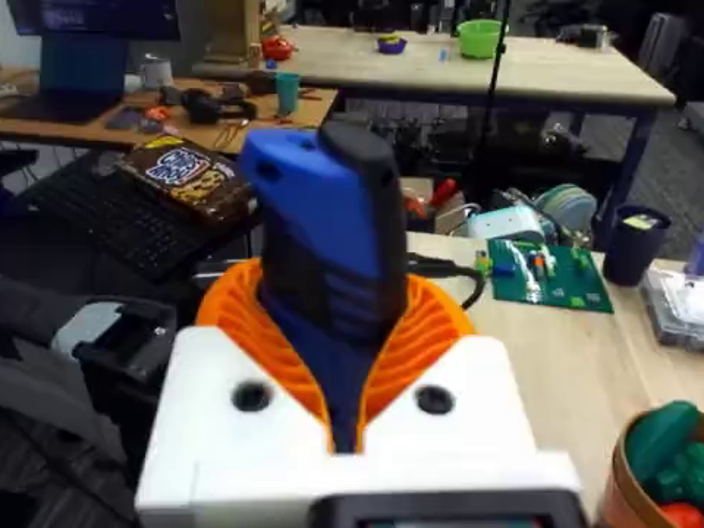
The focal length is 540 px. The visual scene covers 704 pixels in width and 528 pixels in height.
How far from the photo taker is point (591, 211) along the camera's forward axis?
1.12m

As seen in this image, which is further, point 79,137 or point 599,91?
point 599,91

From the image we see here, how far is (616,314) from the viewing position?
2.435 ft

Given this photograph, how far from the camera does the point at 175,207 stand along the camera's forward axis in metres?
0.91

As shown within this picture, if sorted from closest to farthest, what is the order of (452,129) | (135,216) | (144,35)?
(135,216) < (144,35) < (452,129)

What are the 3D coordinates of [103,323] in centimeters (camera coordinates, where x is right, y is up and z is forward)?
(-18.5, -4.4, 39.1)

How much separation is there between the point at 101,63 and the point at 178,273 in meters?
1.31

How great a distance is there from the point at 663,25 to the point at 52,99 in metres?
4.62

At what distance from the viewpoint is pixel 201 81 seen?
1.99m

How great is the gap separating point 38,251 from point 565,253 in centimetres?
150.1

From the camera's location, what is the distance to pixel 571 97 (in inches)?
80.02

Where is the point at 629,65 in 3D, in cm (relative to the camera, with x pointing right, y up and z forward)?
(119.2, 85.7, 235.0)

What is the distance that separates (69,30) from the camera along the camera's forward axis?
1762 millimetres

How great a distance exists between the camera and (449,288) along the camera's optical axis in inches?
30.53

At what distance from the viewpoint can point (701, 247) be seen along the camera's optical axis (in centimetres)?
78.5

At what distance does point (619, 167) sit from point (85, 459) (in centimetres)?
216.6

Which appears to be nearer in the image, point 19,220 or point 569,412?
point 569,412

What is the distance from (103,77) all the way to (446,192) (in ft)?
4.27

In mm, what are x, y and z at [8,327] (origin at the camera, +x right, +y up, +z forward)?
(-255, -47, 386)

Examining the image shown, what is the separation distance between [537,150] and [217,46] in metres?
1.46

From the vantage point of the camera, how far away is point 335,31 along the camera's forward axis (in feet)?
9.29

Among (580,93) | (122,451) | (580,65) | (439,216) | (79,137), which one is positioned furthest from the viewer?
(580,65)

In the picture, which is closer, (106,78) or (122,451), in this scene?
(122,451)
